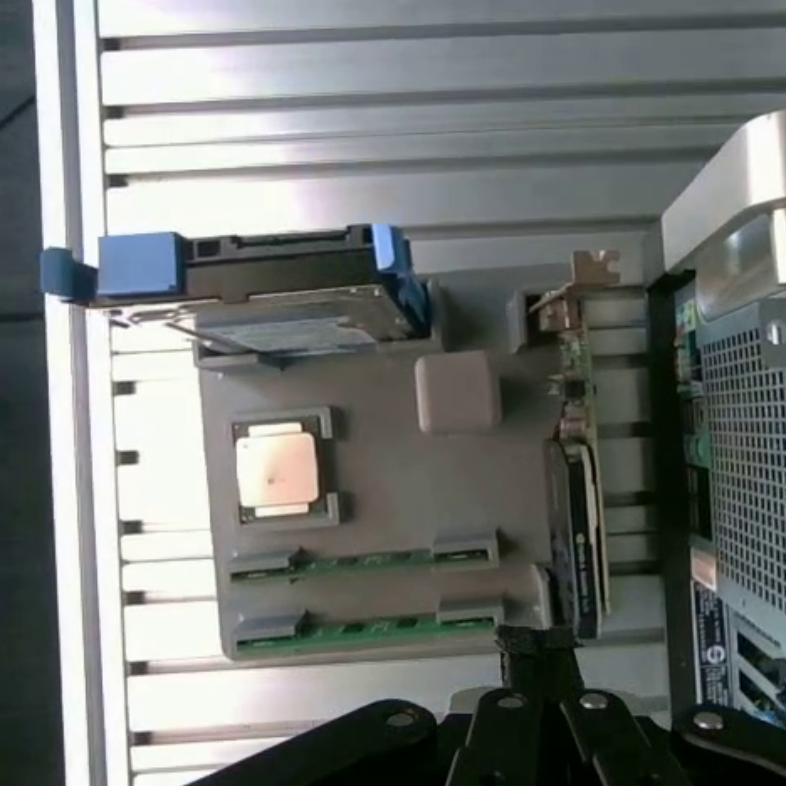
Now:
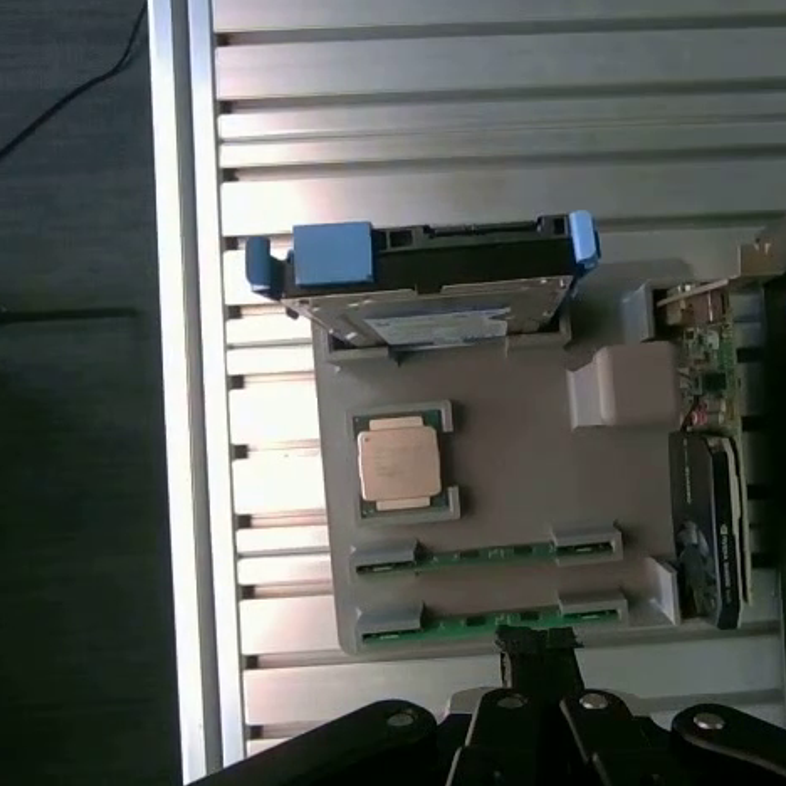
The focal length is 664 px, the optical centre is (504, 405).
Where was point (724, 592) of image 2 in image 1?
[581, 601]
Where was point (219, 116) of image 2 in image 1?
[105, 121]
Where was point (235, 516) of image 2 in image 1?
[121, 522]
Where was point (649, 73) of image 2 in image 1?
[539, 76]
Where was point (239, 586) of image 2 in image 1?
[124, 593]
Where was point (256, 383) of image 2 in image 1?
[144, 389]
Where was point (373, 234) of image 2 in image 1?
[180, 244]
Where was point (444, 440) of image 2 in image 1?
[324, 447]
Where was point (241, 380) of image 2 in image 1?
[129, 386]
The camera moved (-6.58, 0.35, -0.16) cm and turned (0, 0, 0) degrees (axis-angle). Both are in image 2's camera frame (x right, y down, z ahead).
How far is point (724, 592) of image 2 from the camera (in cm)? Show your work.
Match in image 1: (581, 601)
Lens distortion: small
Corrected for the turn = (581, 601) rotated by (0, 0, 0) degrees = (581, 601)
Shift in x = 581 - 724 = -143 px
Pixels from centre = 581 - 504 = 77 px
Depth = (focal length * move right - pixels from centre * move ahead) / shift = (664 * (-6.58) - 77 * (-0.16)) / (-143) = (-4369.12 - (-12.32)) / (-143) = -4356.8 / (-143) = 30.5 cm
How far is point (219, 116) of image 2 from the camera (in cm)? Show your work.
Match in image 1: (105, 121)
Lens distortion: small
Corrected for the turn = (105, 121) rotated by (0, 0, 0) degrees = (105, 121)
Shift in x = 105 - 219 = -114 px
Pixels from centre = 105 - 504 = -399 px
Depth = (focal length * move right - pixels from centre * move ahead) / shift = (664 * (-6.58) - (-399) * (-0.16)) / (-114) = (-4369.12 - 63.84) / (-114) = -4432.96 / (-114) = 38.9 cm
